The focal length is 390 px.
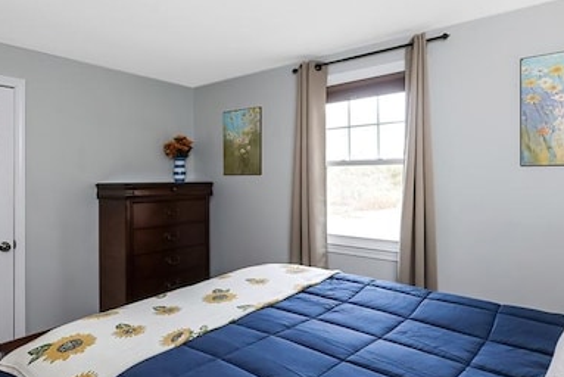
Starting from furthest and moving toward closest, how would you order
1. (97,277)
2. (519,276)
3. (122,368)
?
1. (97,277)
2. (519,276)
3. (122,368)

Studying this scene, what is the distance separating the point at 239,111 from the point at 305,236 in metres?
1.41

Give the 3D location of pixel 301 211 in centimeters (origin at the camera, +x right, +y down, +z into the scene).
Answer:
(14, 19, 334)

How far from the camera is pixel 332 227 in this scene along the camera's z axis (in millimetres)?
3473

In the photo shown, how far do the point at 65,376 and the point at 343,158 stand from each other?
2.70 meters

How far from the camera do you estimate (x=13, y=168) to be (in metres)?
2.67

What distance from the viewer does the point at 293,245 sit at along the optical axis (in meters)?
3.40

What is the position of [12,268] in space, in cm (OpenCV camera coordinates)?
(-204, 61, 269)

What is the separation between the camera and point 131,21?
2.40m

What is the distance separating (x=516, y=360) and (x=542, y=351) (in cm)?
14

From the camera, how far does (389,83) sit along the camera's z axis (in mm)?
3096

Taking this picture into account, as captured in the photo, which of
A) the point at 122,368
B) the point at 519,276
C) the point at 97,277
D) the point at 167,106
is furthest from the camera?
the point at 167,106

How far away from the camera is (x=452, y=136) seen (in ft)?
9.23

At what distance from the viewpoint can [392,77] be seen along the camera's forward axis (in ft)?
10.1

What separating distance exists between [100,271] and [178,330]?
212 centimetres

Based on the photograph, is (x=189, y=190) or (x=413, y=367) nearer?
(x=413, y=367)

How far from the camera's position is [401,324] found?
5.76 ft

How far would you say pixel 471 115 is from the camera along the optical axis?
9.03ft

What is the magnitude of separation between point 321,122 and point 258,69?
2.81 ft

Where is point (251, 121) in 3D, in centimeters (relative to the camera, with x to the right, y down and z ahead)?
(-32, -65, 373)

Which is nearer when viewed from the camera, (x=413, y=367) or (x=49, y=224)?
(x=413, y=367)

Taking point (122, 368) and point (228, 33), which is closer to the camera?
point (122, 368)

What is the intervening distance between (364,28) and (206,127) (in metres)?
1.95
